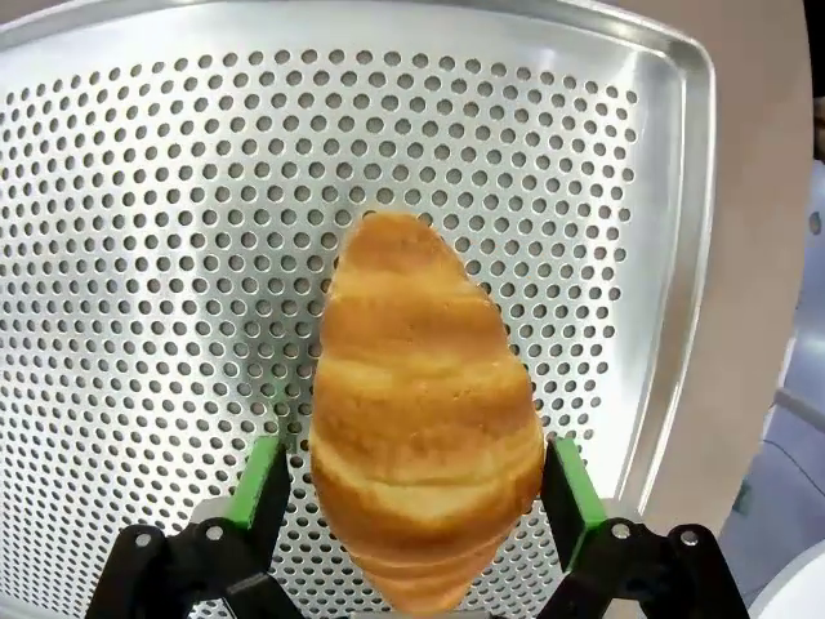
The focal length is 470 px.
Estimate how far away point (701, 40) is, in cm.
13.1
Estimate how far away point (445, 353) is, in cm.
10.5
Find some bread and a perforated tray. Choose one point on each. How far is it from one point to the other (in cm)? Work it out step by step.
Bread: pixel (428, 441), depth: about 10.1 cm
Perforated tray: pixel (196, 154), depth: about 12.4 cm
Difference in the image plane: about 10.3 cm
Depth difference = 12.4 - 10.1 = 2.3 cm
Distance = sqrt(difference in the image plane^2 + depth difference^2) = sqrt(10.3^2 + 2.3^2) = 10.6 cm
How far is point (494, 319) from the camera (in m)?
0.112
